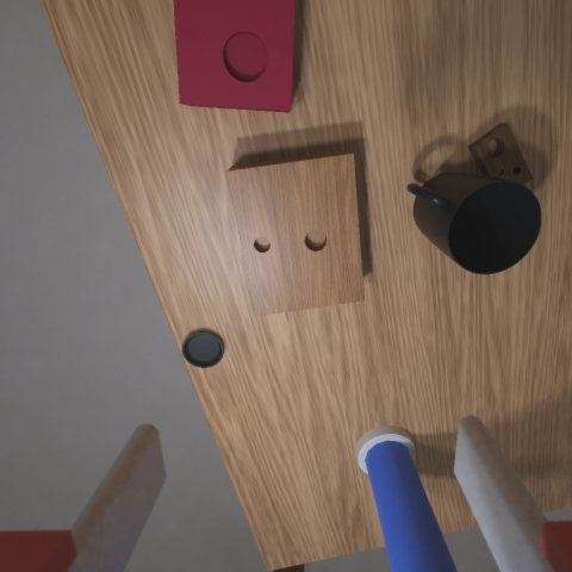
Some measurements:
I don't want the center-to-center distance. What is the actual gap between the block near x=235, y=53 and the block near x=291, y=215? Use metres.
0.05
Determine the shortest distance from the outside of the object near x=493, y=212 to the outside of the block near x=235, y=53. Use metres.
0.14
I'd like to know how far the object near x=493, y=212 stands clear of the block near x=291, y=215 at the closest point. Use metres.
0.05
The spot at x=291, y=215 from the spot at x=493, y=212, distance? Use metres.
0.23
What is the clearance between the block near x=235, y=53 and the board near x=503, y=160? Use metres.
0.21
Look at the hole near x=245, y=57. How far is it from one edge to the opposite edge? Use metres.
0.04
